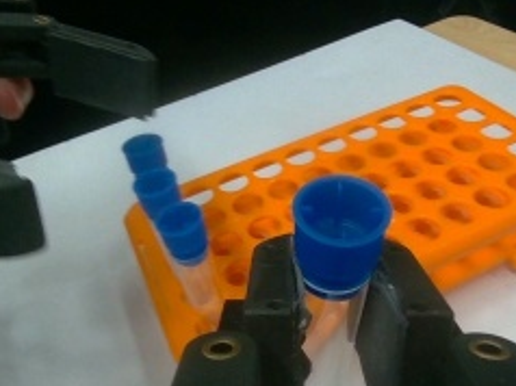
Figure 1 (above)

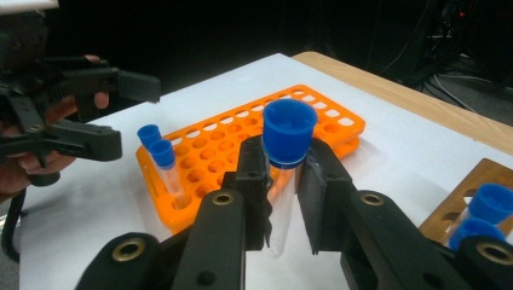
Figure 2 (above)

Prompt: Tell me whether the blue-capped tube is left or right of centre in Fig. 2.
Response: left

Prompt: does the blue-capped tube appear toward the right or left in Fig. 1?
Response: right

